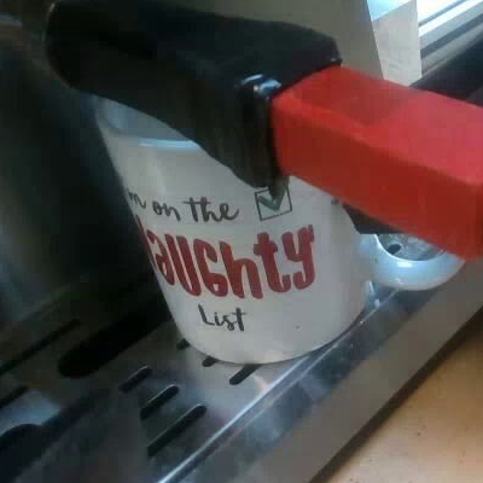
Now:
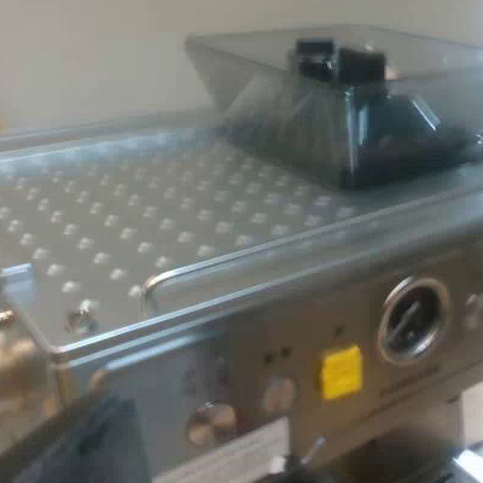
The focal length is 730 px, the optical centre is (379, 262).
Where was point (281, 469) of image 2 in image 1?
out of view
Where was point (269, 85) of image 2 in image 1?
out of view
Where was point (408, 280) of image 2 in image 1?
out of view
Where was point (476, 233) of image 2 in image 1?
out of view
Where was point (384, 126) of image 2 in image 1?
out of view
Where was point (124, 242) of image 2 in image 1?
out of view
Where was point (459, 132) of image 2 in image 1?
out of view
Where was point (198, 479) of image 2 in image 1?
out of view
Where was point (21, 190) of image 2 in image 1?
out of view
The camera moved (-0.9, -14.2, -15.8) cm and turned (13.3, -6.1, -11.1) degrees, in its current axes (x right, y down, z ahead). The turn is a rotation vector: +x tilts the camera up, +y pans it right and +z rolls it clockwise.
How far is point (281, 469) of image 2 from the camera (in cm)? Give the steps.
In image 1: out of view, so can't triangulate
Depth by eye ≈ 31.1 cm
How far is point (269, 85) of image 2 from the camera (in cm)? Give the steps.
In image 1: out of view, so can't triangulate
Depth by eye ≈ 38.6 cm
